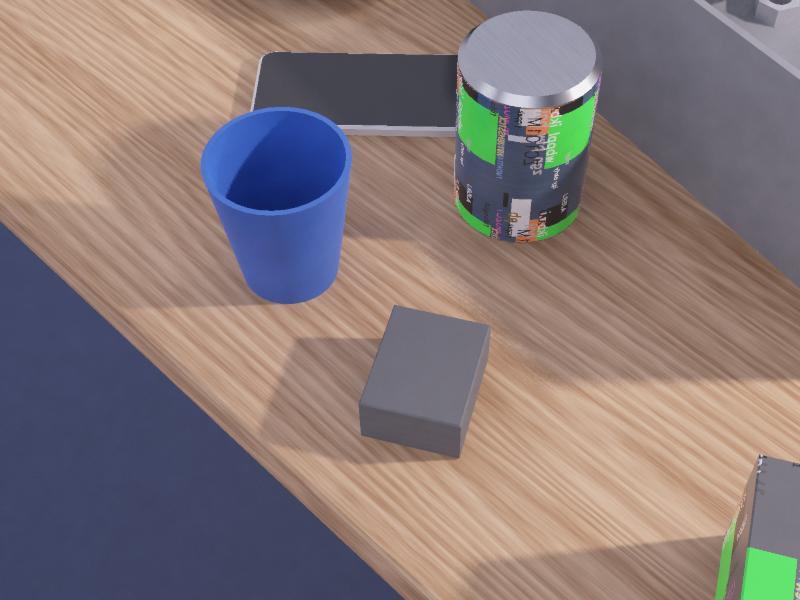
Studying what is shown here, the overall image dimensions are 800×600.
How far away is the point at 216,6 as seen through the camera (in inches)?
31.60

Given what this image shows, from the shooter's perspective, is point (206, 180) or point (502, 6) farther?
point (502, 6)

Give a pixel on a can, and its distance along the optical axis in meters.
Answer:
(524, 124), 0.592 meters

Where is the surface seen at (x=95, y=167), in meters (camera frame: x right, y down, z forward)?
(-0.182, -0.079, 0.711)

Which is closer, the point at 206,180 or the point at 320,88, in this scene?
the point at 206,180

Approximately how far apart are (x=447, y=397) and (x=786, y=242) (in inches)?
8.33

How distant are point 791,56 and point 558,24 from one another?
22.0 centimetres

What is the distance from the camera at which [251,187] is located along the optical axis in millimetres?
642

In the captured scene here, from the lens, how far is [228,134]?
0.61m

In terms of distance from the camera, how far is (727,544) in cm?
53.6

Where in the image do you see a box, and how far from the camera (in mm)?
(425, 381), 576 mm

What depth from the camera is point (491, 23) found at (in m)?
0.62

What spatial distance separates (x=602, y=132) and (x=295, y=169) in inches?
7.85

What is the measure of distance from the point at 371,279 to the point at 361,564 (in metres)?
0.80

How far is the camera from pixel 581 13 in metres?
0.70

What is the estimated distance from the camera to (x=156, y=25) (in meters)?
0.79

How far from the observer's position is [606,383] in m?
0.61

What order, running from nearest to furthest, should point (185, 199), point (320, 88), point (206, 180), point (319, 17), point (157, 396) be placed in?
point (206, 180)
point (185, 199)
point (320, 88)
point (319, 17)
point (157, 396)

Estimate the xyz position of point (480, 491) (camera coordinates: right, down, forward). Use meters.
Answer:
(0.039, 0.092, 0.573)
